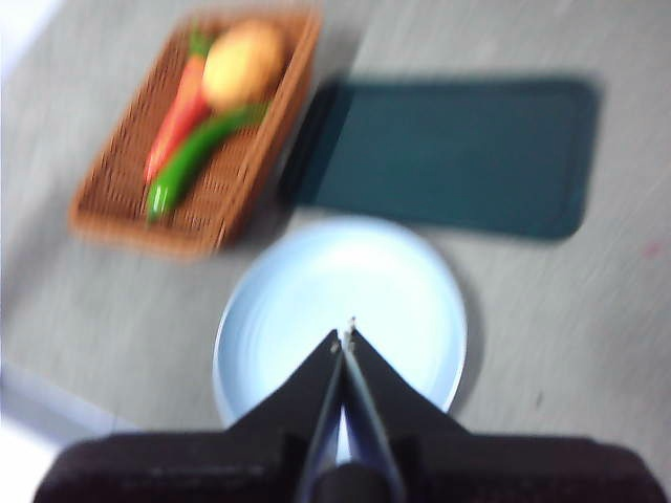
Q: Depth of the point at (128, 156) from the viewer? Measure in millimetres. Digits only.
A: 497
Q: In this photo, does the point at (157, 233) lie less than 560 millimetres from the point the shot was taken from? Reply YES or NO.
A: YES
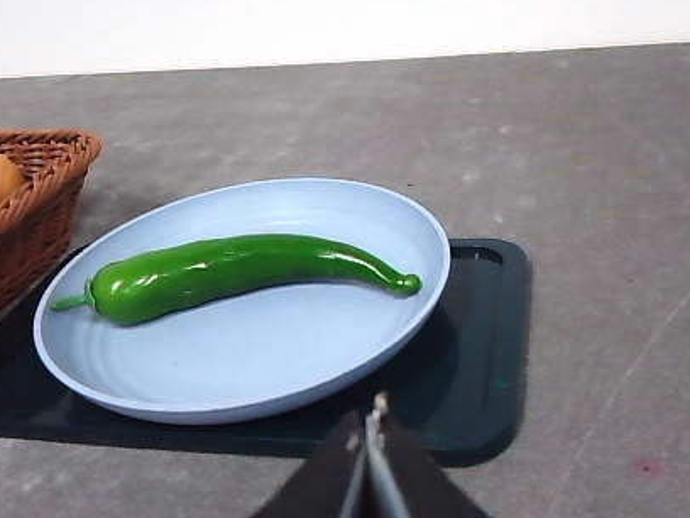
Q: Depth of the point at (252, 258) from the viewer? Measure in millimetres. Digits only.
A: 390
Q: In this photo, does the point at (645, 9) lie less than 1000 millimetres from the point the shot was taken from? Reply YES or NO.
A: YES
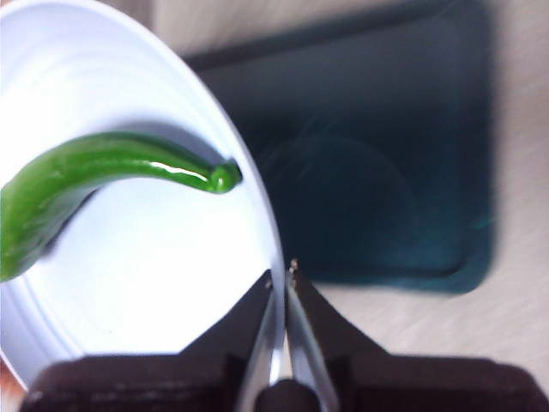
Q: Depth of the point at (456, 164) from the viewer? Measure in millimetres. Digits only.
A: 213
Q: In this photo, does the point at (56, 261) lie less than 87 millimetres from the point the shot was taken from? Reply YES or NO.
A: NO
